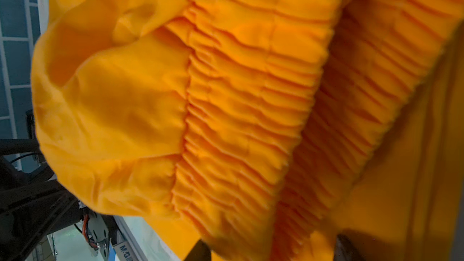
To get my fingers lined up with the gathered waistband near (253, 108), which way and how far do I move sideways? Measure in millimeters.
Left by 3 mm.
